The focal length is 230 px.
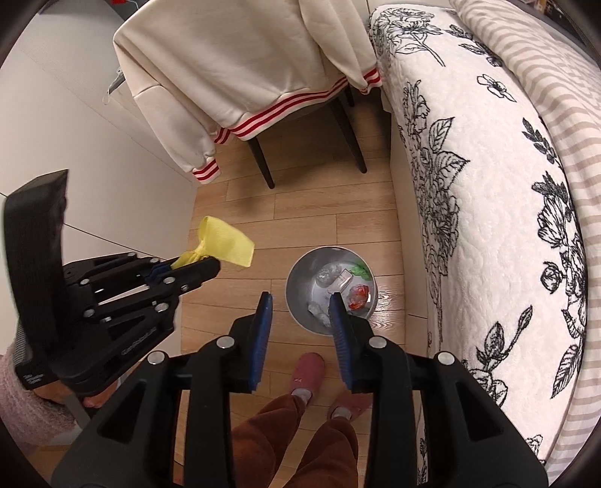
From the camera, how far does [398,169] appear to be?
62.8cm

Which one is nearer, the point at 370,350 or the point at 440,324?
the point at 370,350

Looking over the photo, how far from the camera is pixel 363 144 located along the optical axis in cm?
93.4

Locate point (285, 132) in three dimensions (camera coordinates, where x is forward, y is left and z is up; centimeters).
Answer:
(108.3, 7.2, 55.5)

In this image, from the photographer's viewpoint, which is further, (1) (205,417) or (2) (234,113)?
(2) (234,113)

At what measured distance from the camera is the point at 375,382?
64mm

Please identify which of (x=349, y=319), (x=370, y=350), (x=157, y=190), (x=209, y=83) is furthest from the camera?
(x=157, y=190)

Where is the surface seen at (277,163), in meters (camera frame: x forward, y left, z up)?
(1.041, 0.108, 0.366)

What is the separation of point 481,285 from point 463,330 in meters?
0.050

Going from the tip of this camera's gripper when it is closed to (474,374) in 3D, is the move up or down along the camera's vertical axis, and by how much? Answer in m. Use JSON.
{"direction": "down", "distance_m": 0.089}

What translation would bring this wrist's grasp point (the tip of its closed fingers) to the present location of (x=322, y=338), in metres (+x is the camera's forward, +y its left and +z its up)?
(0.647, -0.078, -0.310)

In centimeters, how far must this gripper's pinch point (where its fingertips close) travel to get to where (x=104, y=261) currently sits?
16.0

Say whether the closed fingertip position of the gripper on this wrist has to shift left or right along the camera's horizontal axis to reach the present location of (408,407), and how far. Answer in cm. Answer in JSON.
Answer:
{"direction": "right", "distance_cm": 2.9}

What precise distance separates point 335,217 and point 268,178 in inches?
12.75

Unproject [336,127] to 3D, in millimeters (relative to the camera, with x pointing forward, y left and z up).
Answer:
(1001, -174, 549)

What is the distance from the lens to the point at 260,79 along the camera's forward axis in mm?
390

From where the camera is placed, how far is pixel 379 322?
732mm

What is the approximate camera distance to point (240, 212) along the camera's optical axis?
40.49 inches

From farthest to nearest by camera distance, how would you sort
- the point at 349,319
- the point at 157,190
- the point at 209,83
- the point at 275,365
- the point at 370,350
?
1. the point at 157,190
2. the point at 275,365
3. the point at 209,83
4. the point at 349,319
5. the point at 370,350

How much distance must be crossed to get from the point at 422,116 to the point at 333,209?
64.6cm

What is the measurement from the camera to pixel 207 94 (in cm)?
38.7

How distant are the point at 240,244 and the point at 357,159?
77.2cm

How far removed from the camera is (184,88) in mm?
354

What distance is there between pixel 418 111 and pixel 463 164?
13.0 centimetres

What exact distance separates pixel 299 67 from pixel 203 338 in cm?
106.2

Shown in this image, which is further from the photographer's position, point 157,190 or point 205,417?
point 157,190

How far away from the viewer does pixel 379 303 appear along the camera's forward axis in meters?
0.751
